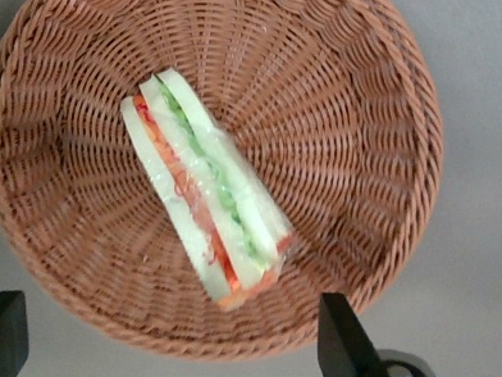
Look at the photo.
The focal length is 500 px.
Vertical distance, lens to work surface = 35 centimeters
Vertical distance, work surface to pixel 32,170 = 3 centimeters
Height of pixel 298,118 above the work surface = 2 centimeters
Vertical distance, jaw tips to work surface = 21 centimeters
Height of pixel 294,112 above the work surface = 2 centimeters
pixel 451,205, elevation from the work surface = 0 centimeters
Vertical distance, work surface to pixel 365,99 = 2 centimeters
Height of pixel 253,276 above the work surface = 13 centimeters
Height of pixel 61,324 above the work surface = 0 centimeters
